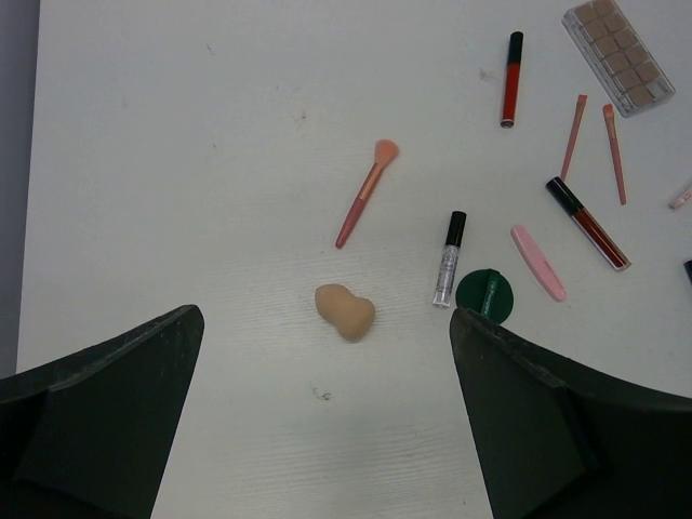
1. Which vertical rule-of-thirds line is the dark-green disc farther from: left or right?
Left.
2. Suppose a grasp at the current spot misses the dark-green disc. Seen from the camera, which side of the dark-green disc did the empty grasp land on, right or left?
Left.
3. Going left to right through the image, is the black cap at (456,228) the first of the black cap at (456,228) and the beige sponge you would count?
No.
